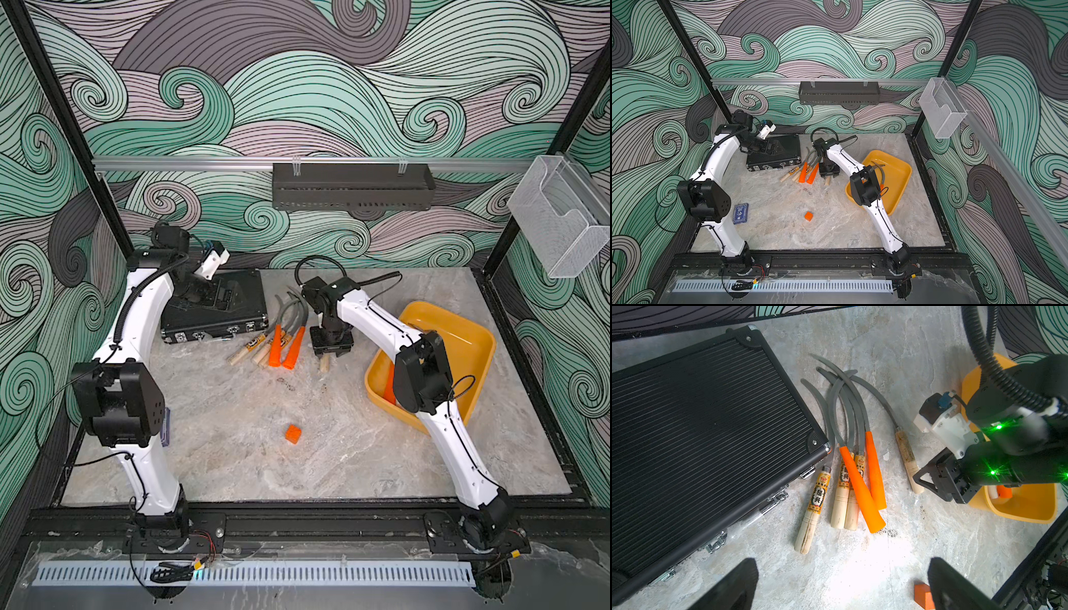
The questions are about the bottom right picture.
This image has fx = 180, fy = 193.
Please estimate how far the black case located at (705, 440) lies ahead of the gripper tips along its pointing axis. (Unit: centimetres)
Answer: 14.2 centimetres
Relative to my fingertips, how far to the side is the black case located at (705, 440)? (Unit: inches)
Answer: 6.6 inches to the left
